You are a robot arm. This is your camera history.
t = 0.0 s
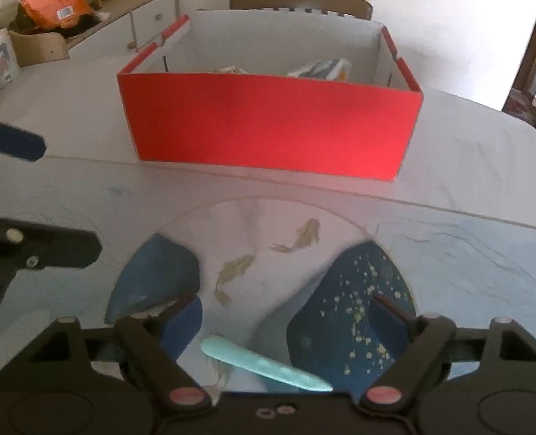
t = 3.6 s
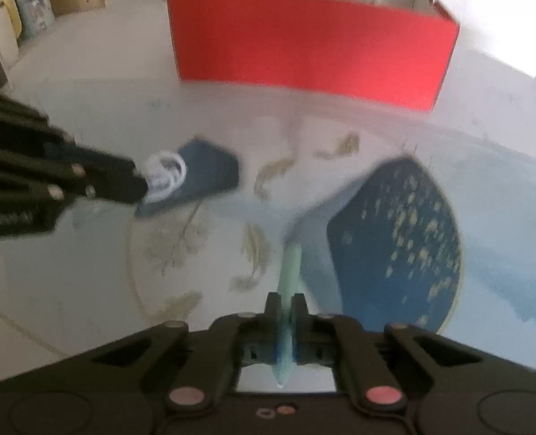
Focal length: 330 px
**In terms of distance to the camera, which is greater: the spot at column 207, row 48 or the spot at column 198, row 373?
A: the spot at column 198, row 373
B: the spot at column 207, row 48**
B

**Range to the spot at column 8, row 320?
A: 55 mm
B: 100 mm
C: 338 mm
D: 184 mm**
D

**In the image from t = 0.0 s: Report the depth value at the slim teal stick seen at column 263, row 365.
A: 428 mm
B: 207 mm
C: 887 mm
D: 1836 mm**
B

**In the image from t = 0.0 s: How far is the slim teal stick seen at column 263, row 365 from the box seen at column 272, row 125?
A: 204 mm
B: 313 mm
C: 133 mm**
A

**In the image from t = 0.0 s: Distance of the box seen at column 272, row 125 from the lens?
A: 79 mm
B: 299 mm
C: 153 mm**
B

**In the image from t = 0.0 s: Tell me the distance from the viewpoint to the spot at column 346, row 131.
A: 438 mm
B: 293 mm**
B

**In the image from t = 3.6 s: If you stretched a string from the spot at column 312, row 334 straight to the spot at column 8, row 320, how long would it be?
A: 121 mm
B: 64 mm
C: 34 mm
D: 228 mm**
D

